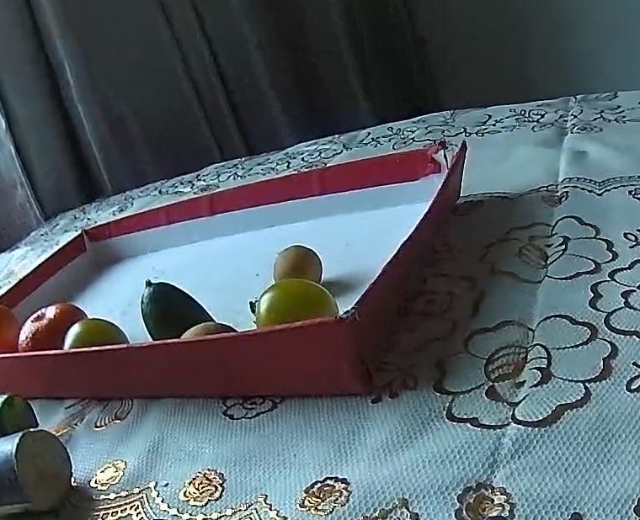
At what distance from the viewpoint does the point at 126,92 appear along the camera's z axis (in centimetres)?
91.8

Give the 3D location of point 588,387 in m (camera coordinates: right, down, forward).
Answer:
(0.091, 0.041, 0.197)

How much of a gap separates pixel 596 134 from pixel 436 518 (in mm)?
362

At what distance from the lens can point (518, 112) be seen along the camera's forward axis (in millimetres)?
545

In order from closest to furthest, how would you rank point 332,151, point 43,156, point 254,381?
point 254,381 < point 332,151 < point 43,156

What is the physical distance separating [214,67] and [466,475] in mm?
942

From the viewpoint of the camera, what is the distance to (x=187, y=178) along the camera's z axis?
2.378 feet

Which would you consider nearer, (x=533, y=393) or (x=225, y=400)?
(x=533, y=393)

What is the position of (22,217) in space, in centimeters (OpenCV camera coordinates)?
(-44.7, -7.9, 88.2)

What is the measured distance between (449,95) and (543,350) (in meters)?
1.182

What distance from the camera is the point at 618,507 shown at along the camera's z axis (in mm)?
149

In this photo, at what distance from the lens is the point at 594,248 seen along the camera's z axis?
0.926ft

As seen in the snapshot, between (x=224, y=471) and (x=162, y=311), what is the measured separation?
3.81 inches

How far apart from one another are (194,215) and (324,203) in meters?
0.107

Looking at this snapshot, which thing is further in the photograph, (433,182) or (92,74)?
(92,74)

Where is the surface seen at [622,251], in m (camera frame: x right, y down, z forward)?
(0.142, -0.009, 0.274)

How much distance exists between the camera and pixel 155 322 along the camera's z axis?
29.3 cm

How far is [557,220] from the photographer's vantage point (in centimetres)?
32.0

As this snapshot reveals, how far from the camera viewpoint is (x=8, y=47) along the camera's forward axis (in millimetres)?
802

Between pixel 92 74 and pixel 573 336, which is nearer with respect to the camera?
pixel 573 336

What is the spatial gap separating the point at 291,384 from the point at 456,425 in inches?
2.79

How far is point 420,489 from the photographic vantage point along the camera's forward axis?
0.179 m

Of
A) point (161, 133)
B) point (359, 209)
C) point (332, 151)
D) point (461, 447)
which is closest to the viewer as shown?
point (461, 447)
